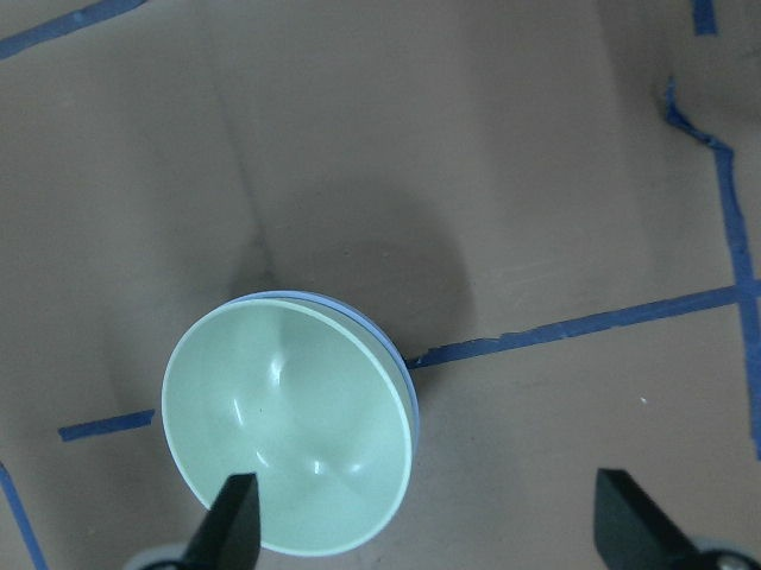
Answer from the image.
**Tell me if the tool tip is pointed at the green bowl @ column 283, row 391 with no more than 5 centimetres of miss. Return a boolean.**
False

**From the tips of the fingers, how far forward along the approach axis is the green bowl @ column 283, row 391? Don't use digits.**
Seventeen centimetres.

